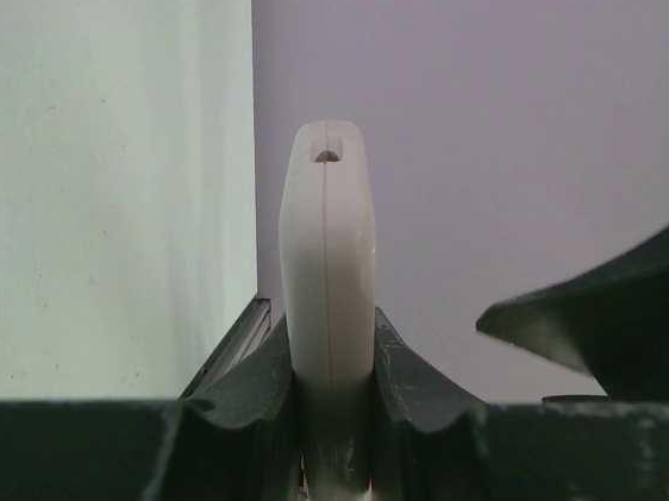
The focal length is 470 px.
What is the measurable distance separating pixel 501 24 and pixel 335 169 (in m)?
0.704

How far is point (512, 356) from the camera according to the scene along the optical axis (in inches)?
30.09

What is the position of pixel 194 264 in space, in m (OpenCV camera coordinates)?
(-0.130, 0.013, 0.433)

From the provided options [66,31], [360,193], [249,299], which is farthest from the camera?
[249,299]

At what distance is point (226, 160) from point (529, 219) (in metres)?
0.469

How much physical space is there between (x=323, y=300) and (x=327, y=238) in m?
0.012

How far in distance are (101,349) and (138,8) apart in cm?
22.3

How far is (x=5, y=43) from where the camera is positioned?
7.68 inches

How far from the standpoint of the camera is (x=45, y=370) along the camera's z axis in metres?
0.226

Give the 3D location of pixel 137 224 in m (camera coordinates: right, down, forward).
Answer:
(-0.134, -0.018, 0.317)

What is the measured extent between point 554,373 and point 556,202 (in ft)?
0.933

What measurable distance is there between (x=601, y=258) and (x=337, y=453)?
0.753 meters

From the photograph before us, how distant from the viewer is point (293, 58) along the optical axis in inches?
27.31

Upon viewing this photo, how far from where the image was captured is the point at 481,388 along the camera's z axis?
77.9cm

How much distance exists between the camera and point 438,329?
0.761 m

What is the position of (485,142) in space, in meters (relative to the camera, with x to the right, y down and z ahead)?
(0.229, -0.165, 0.700)

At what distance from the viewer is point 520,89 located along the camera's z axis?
2.236ft

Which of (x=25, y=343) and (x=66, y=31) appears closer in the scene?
(x=25, y=343)

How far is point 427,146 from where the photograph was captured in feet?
2.327

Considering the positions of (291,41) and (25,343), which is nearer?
(25,343)

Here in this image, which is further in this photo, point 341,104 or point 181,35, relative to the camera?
point 341,104

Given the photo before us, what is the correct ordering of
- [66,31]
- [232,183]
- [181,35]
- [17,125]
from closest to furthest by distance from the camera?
[17,125]
[66,31]
[181,35]
[232,183]

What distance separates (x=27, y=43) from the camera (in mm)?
208
